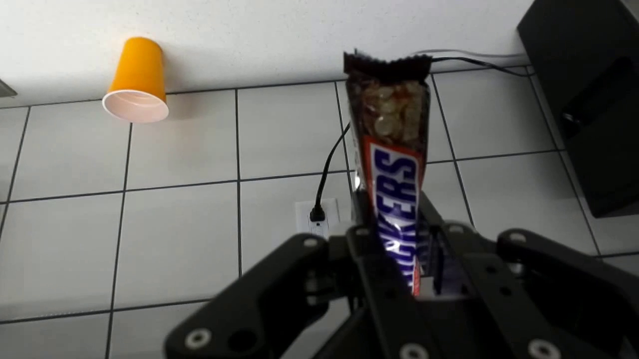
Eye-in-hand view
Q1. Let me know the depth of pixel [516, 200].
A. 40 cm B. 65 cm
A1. B.

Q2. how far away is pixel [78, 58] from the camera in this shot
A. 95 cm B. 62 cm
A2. B.

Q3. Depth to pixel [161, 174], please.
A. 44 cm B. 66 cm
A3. B.

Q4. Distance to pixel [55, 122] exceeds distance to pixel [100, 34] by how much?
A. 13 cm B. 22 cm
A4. A.

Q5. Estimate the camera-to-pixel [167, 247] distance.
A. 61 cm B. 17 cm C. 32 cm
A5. A.

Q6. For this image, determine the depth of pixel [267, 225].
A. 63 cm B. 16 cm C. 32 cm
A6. A.

